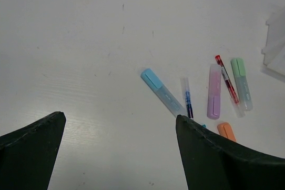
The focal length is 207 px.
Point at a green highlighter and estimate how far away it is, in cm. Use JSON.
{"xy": [240, 79], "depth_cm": 44.0}
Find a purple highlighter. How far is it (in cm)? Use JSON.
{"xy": [215, 99], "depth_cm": 41.1}
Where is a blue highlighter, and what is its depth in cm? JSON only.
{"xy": [161, 90], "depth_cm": 39.2}
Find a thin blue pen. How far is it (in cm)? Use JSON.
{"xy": [188, 104], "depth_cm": 40.6}
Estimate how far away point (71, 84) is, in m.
0.372
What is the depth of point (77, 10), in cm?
41.3
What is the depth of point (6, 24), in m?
0.377
